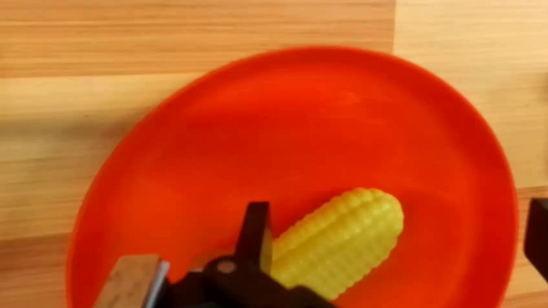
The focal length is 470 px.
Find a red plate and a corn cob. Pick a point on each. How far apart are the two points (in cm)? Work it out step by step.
Red plate: pixel (295, 127), depth ~ 19.6 cm
Corn cob: pixel (338, 243), depth ~ 19.8 cm
Difference across the image ~ 5.2 cm
Depth difference = 19.8 - 19.6 = 0.2 cm
Distance = sqrt(difference across the image**2 + depth difference**2) = sqrt(5.2**2 + 0.2**2) = 5.2 cm
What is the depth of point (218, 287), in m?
0.106
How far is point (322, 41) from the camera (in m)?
0.193
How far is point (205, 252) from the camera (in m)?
0.204
